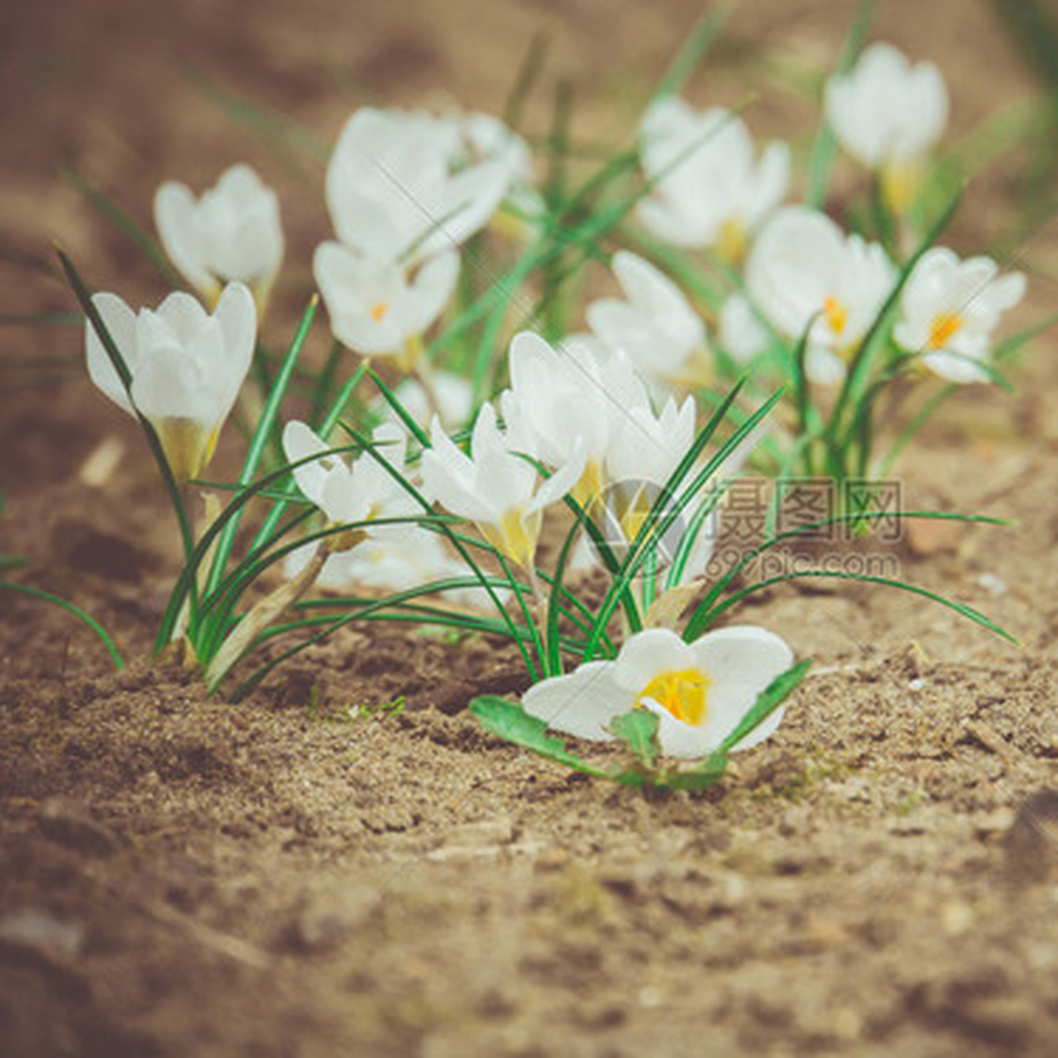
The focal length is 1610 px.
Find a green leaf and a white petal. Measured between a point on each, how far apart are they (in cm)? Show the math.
Green leaf: at (529, 732), depth ≈ 34.2 cm
White petal: at (579, 701), depth ≈ 34.2 cm
Gap in the image plane ≈ 1.3 cm
Depth gap = 34.2 - 34.2 = 0.0 cm
Distance = √(gap in the image plane² + depth gap²) = √(1.3² + 0.0²) = 1.3 cm
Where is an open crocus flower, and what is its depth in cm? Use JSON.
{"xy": [670, 689], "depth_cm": 34.3}
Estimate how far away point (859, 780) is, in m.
0.354
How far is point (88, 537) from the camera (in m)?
0.452
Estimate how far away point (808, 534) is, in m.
0.453
